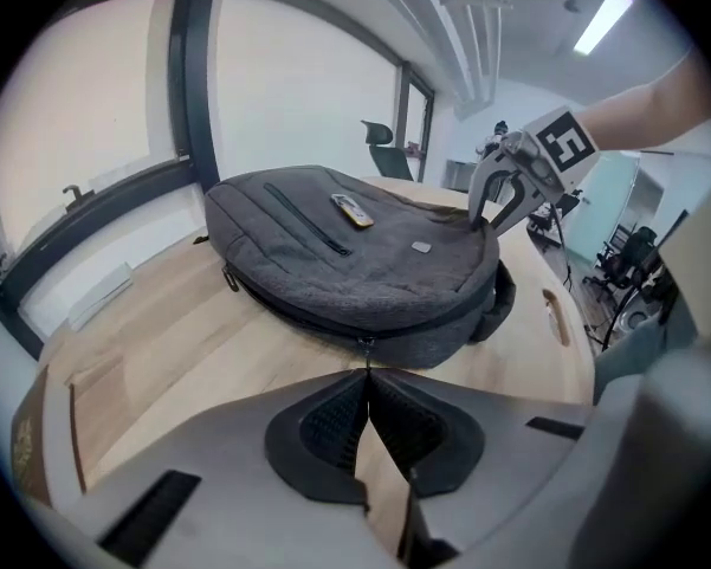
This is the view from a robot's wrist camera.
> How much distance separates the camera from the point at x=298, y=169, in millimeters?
276 millimeters
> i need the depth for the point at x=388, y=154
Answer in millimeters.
1049 millimeters
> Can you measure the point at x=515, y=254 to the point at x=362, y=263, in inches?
12.8 inches
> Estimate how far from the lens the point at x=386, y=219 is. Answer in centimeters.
26.5 centimeters
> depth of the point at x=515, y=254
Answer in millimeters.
277 millimeters
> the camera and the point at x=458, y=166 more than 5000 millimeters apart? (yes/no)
no
